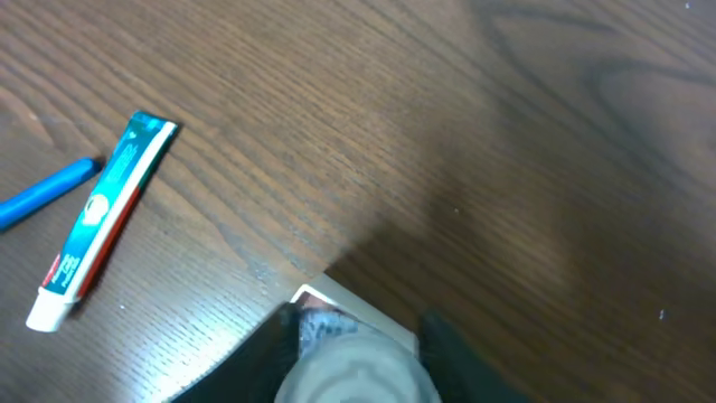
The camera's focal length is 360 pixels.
The along-axis distance from the fingertips to the teal toothpaste tube at (150, 130) works out to 17 cm.
To grasp the teal toothpaste tube at (150, 130), the jaws have to slide left.
